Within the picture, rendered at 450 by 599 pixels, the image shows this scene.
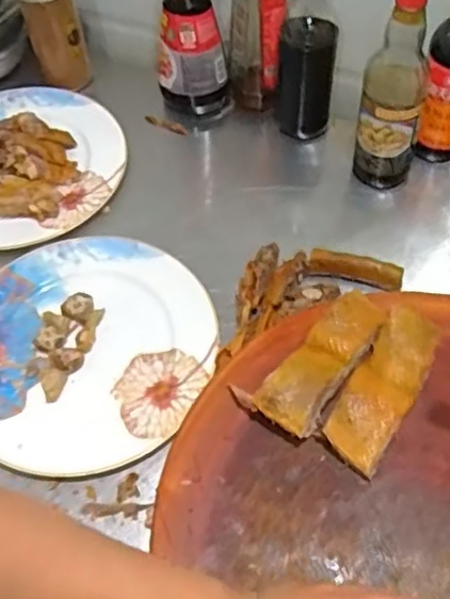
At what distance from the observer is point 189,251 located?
752 mm

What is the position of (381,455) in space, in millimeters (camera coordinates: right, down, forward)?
(118, 118, 491)

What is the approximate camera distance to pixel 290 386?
1.633 feet

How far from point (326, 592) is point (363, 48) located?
0.587 m

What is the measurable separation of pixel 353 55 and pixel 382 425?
0.466 metres

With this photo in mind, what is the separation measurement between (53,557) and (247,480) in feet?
0.587

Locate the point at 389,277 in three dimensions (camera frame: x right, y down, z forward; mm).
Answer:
(166, -22, 651)

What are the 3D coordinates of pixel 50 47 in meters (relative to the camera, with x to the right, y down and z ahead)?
(-0.219, -0.318, 0.824)

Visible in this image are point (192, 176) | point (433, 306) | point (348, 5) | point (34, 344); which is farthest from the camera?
point (192, 176)

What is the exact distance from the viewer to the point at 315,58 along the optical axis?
0.696 metres

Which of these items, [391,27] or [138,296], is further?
[138,296]

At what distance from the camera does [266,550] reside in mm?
462

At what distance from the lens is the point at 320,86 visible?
72.1 cm

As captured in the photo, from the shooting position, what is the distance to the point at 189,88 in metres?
0.795

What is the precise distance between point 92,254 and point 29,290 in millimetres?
75

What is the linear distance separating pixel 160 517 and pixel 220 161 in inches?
18.14

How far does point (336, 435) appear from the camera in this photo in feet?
1.603

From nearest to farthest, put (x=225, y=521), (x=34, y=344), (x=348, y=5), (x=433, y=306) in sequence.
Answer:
(x=225, y=521) → (x=433, y=306) → (x=34, y=344) → (x=348, y=5)

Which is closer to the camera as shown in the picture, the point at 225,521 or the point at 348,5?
the point at 225,521

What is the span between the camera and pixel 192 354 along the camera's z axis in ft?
2.060

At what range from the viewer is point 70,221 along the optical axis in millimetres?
725

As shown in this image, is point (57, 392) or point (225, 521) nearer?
point (225, 521)

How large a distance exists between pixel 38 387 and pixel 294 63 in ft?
1.428
